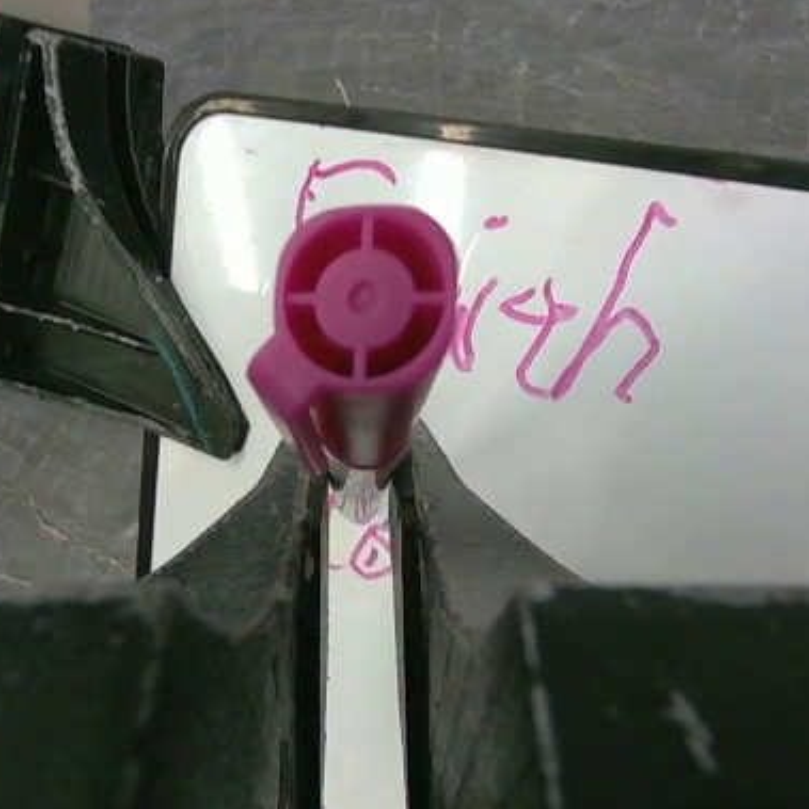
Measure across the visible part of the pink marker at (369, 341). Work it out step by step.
Actual size: about 1.3 cm
Endpoints: (273, 313), (441, 363)
Size in pixels = sqrt((441 - 273)^2 + (363 - 313)^2) = 175 px
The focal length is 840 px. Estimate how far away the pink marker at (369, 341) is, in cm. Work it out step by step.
Distance from the camera = focal length * actual size / size in pixels = 840 * 1.3 / 175 = 6.2 cm
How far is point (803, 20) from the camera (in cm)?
38.3
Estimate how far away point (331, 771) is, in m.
0.250
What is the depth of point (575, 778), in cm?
3.5
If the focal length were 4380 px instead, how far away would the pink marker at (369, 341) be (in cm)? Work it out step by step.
Distance from the camera = focal length * actual size / size in pixels = 4380 * 1.3 / 175 = 32.5 cm
